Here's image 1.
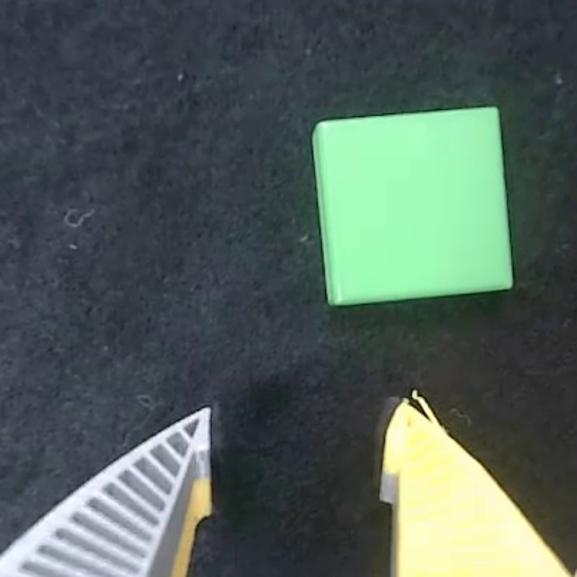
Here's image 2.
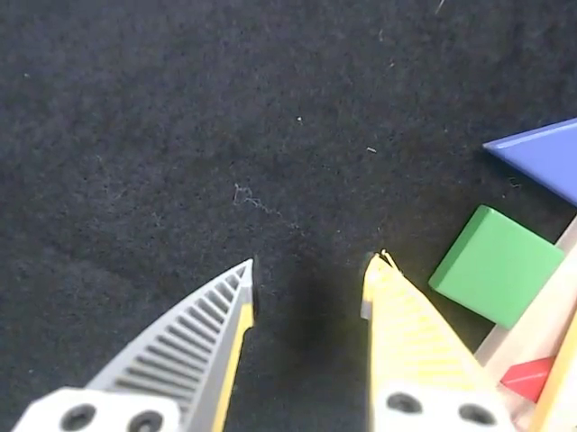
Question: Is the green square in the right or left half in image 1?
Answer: Right

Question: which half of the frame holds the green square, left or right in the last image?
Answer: Right

